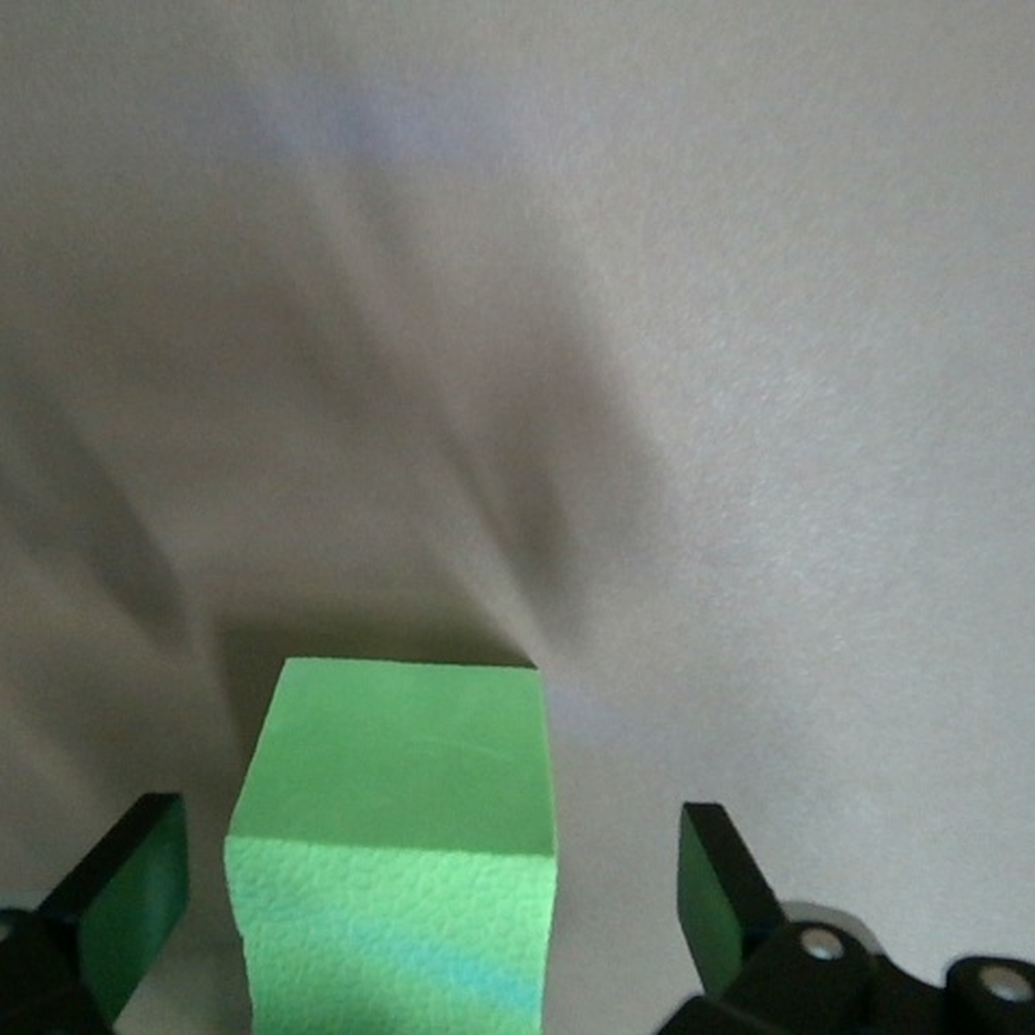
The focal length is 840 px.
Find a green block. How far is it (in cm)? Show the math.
Pixel: (391, 842)
Endpoints: (227, 847), (555, 847)
Apparent span = 555 - 227 = 328 px
Physical span ~ 5.4 cm
Distance = focal length * physical span / apparent span = 840 * 5.4 / 328 = 13.8 cm
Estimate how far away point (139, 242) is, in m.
0.159
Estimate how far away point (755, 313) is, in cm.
16.2
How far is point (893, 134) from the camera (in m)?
0.149
